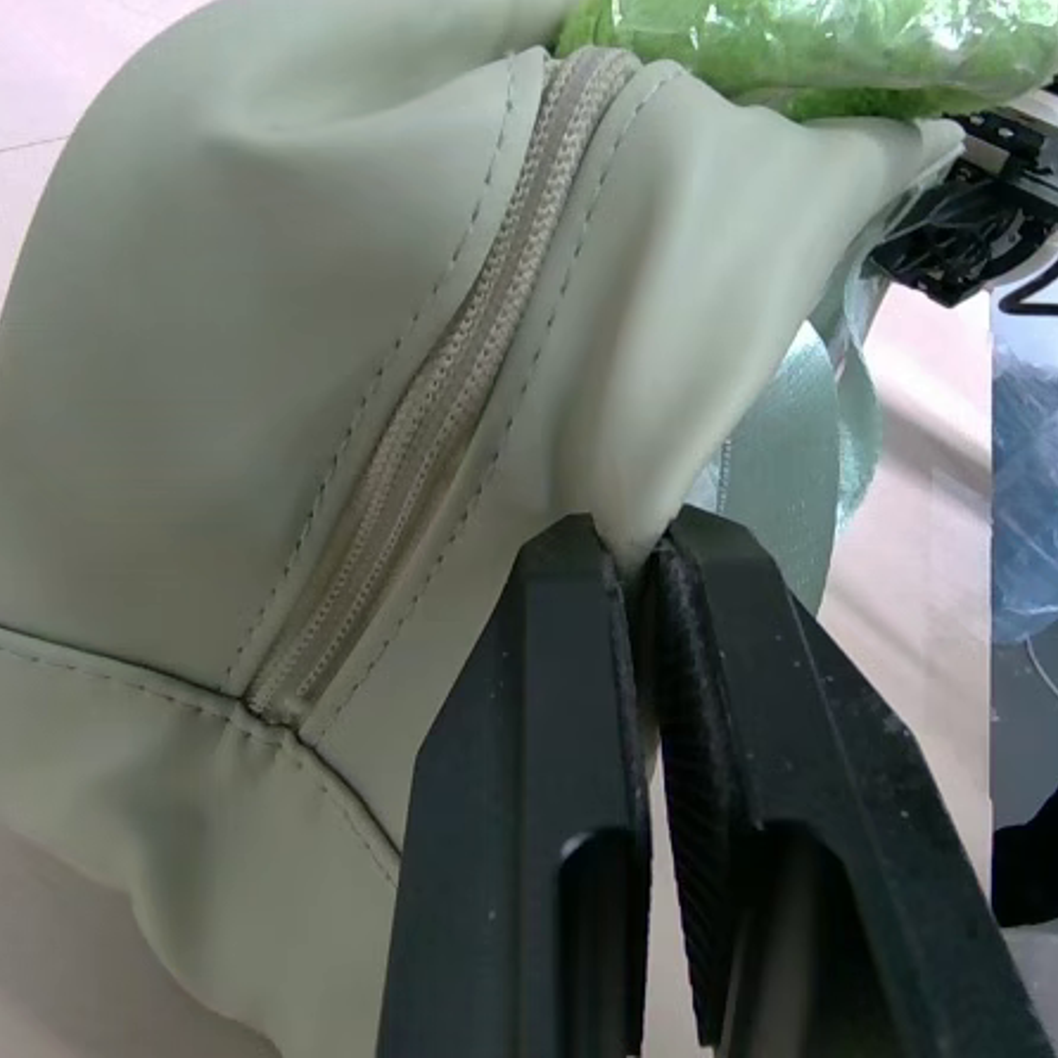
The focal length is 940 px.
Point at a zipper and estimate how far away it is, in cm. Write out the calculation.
Position in the image: (423, 447)
Edge pixels: (285, 720), (606, 51)
Span in pixels = √((606 − 285)² + (720 − 51)²) = 742 px
Real span ≈ 8.8 cm
Distance = focal length × real span ÷ span in pixels = 940 × 8.8 ÷ 742 = 11.1 cm
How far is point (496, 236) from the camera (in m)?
0.10
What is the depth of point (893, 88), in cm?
12.0
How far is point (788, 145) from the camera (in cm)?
10.8
